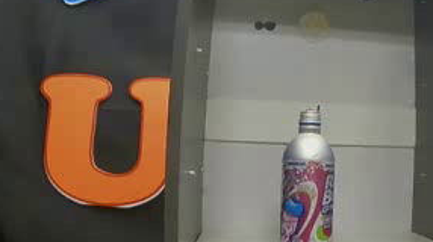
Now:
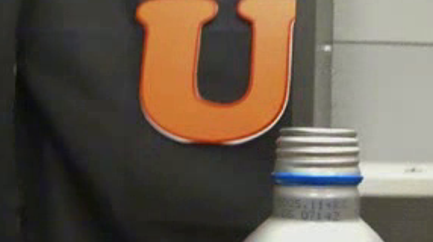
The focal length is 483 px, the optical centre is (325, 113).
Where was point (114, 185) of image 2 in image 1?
[24, 238]
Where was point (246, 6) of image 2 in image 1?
[136, 88]
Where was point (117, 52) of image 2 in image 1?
[23, 121]
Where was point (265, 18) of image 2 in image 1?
[153, 100]
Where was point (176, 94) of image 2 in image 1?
[75, 162]
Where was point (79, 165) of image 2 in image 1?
out of view
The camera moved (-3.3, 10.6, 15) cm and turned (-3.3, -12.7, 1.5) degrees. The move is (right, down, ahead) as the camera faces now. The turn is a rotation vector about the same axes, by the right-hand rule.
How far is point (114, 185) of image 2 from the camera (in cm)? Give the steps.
Match in image 1: (24, 238)
Lens distortion: too large to triangulate
Depth by eye ~ 78.3 cm
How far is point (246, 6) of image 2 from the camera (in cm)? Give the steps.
Match in image 1: (136, 88)
Lens distortion: too large to triangulate
Depth by eye ~ 79.4 cm
